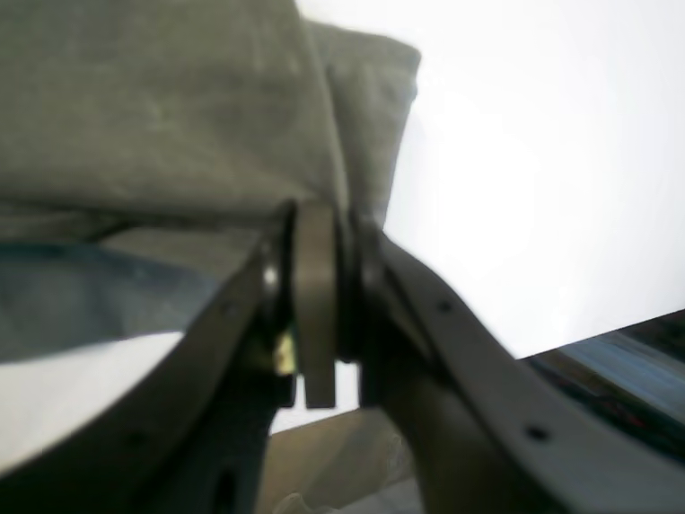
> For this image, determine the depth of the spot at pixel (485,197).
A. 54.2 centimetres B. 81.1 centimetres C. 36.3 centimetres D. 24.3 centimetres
C
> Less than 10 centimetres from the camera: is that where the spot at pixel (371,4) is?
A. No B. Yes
A
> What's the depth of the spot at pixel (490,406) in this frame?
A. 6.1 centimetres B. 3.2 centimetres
A
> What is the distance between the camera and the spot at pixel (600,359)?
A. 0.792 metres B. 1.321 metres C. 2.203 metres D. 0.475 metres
A
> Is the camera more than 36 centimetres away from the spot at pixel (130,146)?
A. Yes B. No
B
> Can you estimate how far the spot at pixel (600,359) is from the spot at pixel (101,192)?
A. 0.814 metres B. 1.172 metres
A
